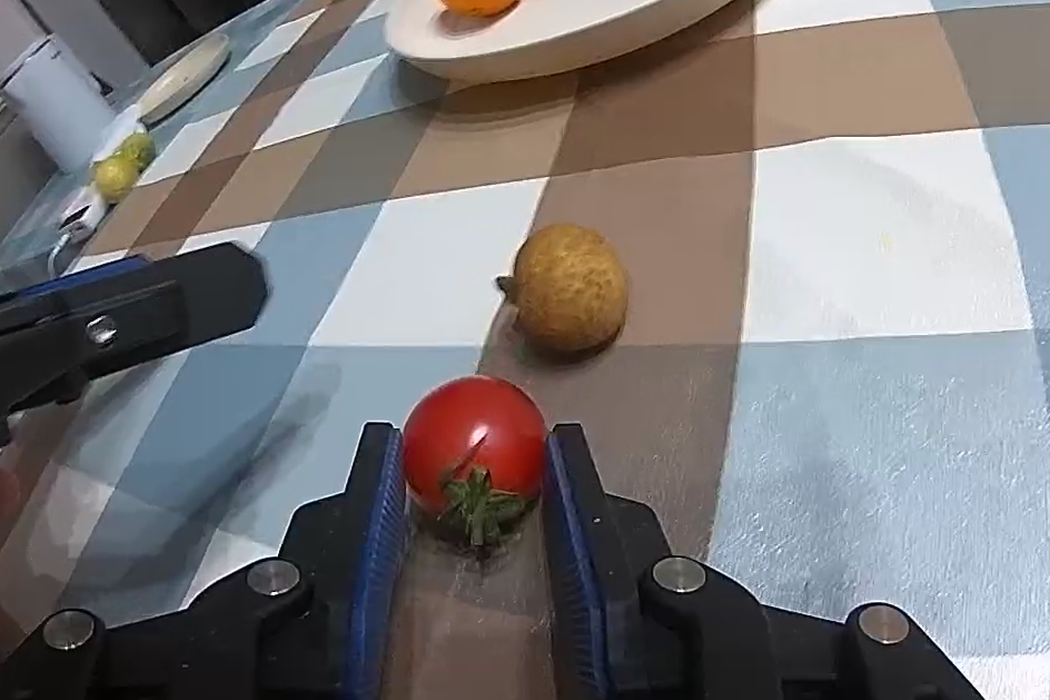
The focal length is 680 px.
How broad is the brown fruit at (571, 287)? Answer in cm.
2.4 cm

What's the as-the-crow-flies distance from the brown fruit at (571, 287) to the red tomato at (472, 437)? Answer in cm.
4.0 cm

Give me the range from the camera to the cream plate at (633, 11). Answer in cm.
19.6 cm

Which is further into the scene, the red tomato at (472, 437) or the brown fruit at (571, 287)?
The brown fruit

